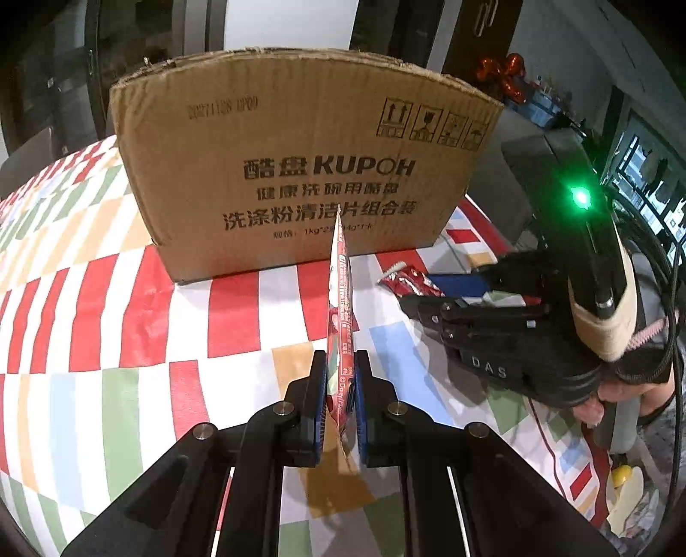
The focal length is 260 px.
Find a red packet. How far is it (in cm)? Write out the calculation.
Pixel: (407, 281)
Opposite edges: (405, 296), (422, 271)
Size in pixels = √((422 - 405)² + (296 - 271)²) = 30 px
True size ≈ 2.3 cm
Distance from the camera = focal length × true size / size in pixels = 260 × 2.3 / 30 = 19.9 cm
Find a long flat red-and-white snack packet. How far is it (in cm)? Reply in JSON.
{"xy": [341, 309], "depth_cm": 11.2}
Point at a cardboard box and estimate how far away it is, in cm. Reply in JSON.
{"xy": [300, 172], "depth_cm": 13.3}
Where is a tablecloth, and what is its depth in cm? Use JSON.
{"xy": [129, 300], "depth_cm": 16.1}
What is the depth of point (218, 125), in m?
0.094
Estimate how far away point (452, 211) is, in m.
0.199
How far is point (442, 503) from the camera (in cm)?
3.9
